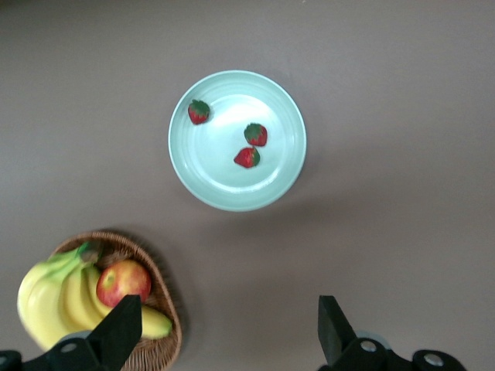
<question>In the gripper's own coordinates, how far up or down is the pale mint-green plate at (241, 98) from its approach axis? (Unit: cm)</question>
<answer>The gripper's vertical error to the pale mint-green plate at (241, 98), expressed in its own frame, is 16.9 cm up.</answer>
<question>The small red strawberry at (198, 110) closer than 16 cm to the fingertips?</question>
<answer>no</answer>
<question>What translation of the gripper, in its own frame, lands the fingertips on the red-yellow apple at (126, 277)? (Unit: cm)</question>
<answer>The TCP reaches the red-yellow apple at (126, 277) after a tool-frame translation of 17.4 cm to the left, 9.5 cm down and 27.3 cm forward.</answer>
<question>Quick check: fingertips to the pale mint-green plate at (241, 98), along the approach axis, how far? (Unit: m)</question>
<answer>About 0.285 m.</answer>
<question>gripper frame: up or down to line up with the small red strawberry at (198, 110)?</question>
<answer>For pointing at the small red strawberry at (198, 110), the required vertical shift in the tool frame is up.</answer>
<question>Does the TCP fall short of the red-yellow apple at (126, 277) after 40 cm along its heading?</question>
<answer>no</answer>
